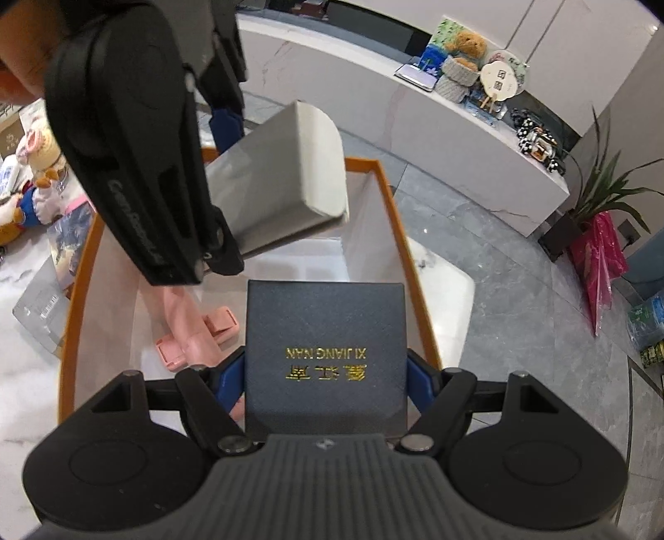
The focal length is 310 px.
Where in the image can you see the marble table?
(25,291)

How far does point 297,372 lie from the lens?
0.113 m

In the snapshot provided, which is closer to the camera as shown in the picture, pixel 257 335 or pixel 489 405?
pixel 489 405

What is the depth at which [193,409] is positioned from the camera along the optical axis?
2.68 inches

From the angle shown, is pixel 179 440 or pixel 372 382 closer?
pixel 179 440

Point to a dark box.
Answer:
(326, 345)

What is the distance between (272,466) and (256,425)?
0.211ft

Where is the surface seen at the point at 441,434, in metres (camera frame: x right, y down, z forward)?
(0.026, 0.034, 0.060)

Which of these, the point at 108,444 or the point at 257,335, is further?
the point at 257,335

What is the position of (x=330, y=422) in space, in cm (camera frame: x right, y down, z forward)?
(0.1, 5.3, 10.8)

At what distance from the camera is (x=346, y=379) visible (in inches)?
4.46

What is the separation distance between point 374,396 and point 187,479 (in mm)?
82

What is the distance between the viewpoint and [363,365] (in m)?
0.115

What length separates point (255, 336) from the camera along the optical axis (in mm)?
116

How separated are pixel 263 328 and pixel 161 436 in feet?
0.217

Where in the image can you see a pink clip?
(195,337)

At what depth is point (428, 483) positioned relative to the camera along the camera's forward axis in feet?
0.141

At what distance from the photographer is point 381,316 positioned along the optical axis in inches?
4.72

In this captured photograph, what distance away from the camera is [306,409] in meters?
0.109

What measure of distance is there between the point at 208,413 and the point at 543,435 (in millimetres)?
81
